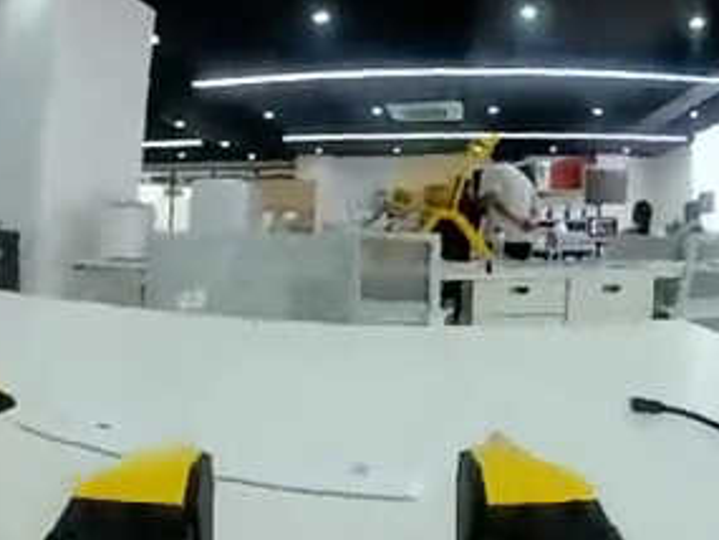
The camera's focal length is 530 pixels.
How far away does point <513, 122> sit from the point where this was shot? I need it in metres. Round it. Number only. 5.3
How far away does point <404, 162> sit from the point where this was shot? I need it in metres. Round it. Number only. 5.4
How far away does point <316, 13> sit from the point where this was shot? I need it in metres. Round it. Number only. 4.1
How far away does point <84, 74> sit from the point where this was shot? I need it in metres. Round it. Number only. 2.7
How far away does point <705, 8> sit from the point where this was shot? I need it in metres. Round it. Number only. 3.4
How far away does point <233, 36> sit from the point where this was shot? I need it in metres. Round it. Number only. 4.4
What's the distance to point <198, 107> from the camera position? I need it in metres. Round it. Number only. 5.1
